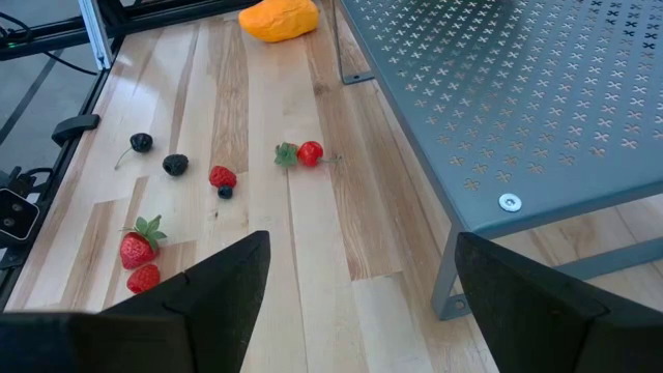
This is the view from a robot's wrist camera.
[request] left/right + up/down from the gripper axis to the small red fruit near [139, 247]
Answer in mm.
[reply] 183 left; 98 down
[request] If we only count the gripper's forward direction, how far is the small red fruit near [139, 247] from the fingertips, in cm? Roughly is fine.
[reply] 16
